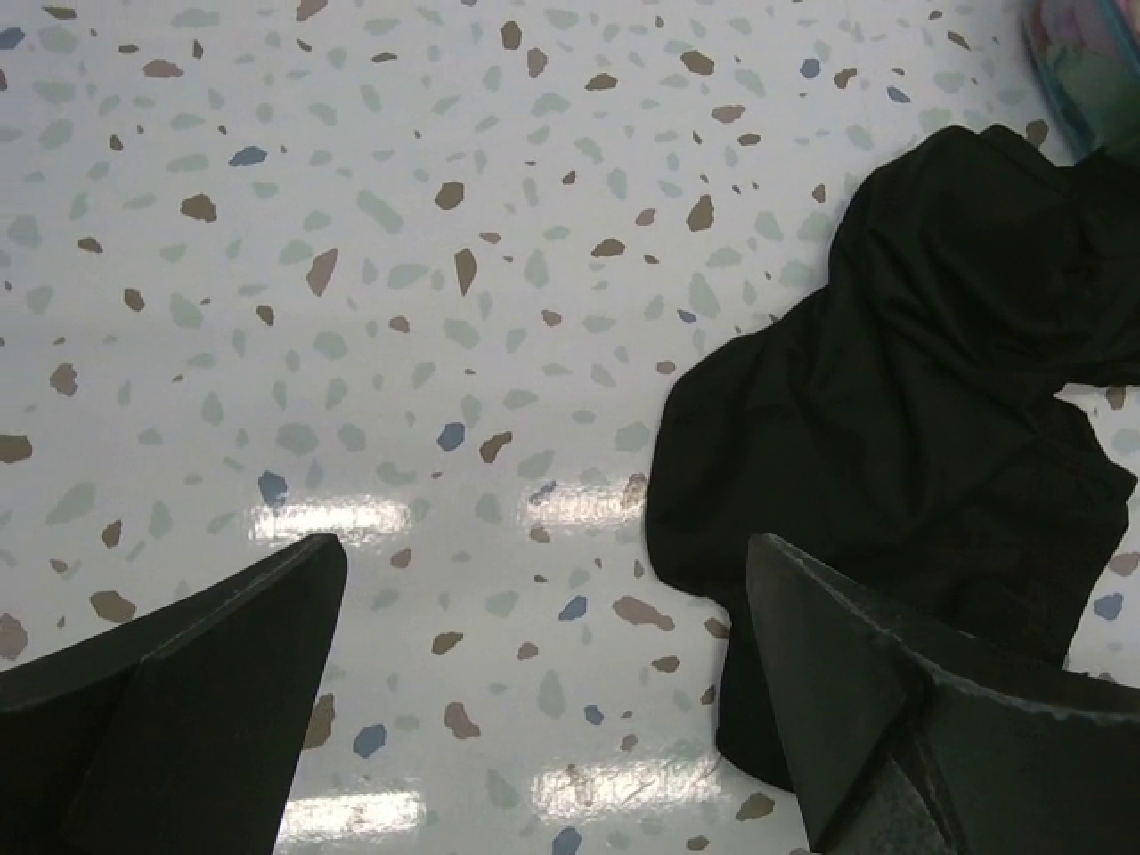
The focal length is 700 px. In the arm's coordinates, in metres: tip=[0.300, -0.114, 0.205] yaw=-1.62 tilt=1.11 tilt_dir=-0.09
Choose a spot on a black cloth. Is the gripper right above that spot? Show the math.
Black cloth: pixel (887, 431)
Going straight down, the gripper lands at: (526, 588)
Offset right in the image ~ 0.181 m
Offset up in the image ~ 0.077 m
Image right, in the arm's axes = (cos(yaw), sin(yaw)) = (cos(-1.62), sin(-1.62)) = (-0.049, -0.999)
Image up, in the arm's axes = (-sin(yaw), cos(yaw)) = (0.999, -0.049)
Move = offset right * image right + offset up * image up = 0.181 * (-0.049, -0.999) + 0.077 * (0.999, -0.049) = (0.068, -0.185) m
Target = tip + move = (0.300, -0.114) + (0.068, -0.185) = (0.368, -0.299) m
Distance to move = sqrt(0.068**2 + (-0.185)**2) = 0.197 m
Lined up (within 0.02 m)? 0.197 >= 0.02, so no
